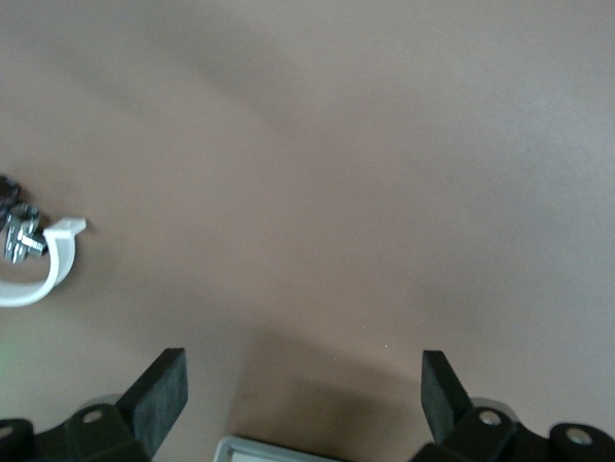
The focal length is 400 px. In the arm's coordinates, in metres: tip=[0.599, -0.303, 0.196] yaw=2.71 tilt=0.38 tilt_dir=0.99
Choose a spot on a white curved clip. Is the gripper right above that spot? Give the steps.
White curved clip: at (12, 294)
Where the gripper would land: (328, 188)
Offset right in the picture ≈ -0.329 m
Offset up in the picture ≈ -0.115 m
Picture right, in the arm's axes = (cos(yaw), sin(yaw)) = (cos(2.71), sin(2.71)) = (-0.908, 0.418)
Picture up, in the arm's axes = (-sin(yaw), cos(yaw)) = (-0.418, -0.908)
Move = offset right × picture right + offset up × picture up = -0.329 × (-0.908, 0.418) + (-0.115) × (-0.418, -0.908) = (0.347, -0.033) m
Goal = tip + move = (0.599, -0.303) + (0.347, -0.033) = (0.946, -0.336) m
Distance to move = √(0.347² + (-0.033)²) = 0.349 m
Lined up (within 0.02 m)? 0.349 ≥ 0.02, so no
